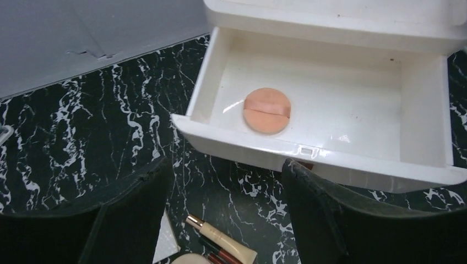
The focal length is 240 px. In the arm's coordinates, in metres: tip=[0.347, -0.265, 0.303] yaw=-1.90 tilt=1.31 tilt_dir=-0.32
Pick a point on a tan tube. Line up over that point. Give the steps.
Tan tube: at (244, 254)
Where the gripper would land: (236, 214)
Gap right in the picture: about 0.012 m
Gap up in the picture: about -0.061 m
Picture right, in the arm's axes = (cos(yaw), sin(yaw)) = (cos(-1.90), sin(-1.90)) = (-0.323, -0.946)
Picture up, in the arm's axes = (-sin(yaw), cos(yaw)) = (0.946, -0.323)
Move = gap right * picture right + gap up * picture up = 0.012 * (-0.323, -0.946) + (-0.061) * (0.946, -0.323) = (-0.062, 0.008) m
Goal = tip + move = (0.347, -0.265) + (-0.062, 0.008) = (0.285, -0.257) m
Length of the move = sqrt((-0.062)^2 + 0.008^2) = 0.063 m
Already lined up (within 0.02 m)? 0.063 >= 0.02, so no
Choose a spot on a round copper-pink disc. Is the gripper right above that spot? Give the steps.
Round copper-pink disc: at (266, 105)
Where the gripper would land: (236, 214)
Gap right in the picture: about 0.043 m
Gap up in the picture: about 0.104 m
Picture right, in the arm's axes = (cos(yaw), sin(yaw)) = (cos(-1.90), sin(-1.90)) = (-0.323, -0.946)
Picture up, in the arm's axes = (-sin(yaw), cos(yaw)) = (0.946, -0.323)
Move = gap right * picture right + gap up * picture up = 0.043 * (-0.323, -0.946) + 0.104 * (0.946, -0.323) = (0.084, -0.074) m
Goal = tip + move = (0.347, -0.265) + (0.084, -0.074) = (0.431, -0.339) m
Length of the move = sqrt(0.084^2 + (-0.074)^2) = 0.112 m
Lined up (within 0.02 m)? 0.112 >= 0.02, so no
